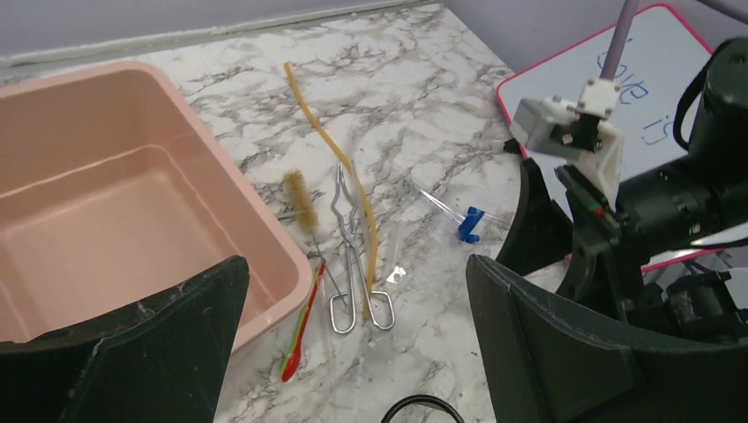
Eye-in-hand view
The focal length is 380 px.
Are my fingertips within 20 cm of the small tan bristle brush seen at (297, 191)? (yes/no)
no
